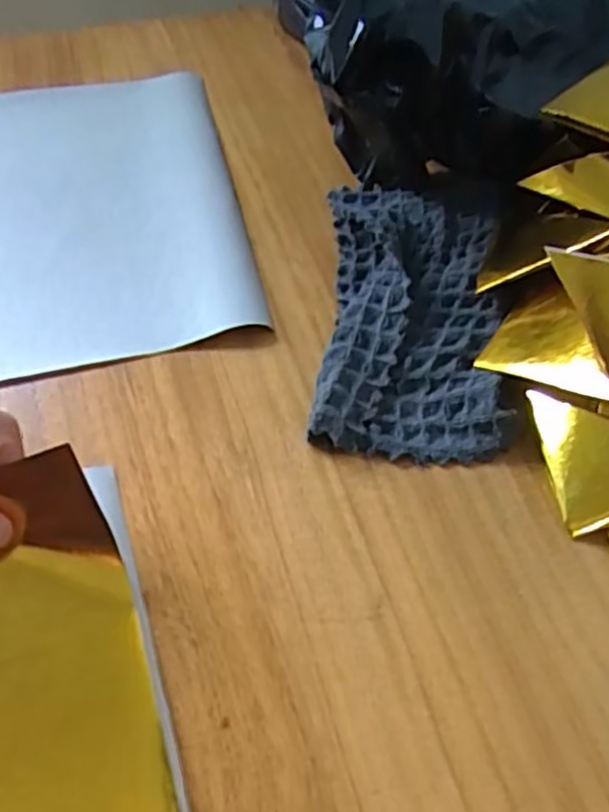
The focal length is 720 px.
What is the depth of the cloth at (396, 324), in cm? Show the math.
Endpoints: (409, 191), (409, 461)
Actual size ~ 13.7 cm
Size in the image = 461 - 191 = 270 px
Depth = focal length * actual size / size in the image = 720 * 13.7 / 270 = 36.5 cm
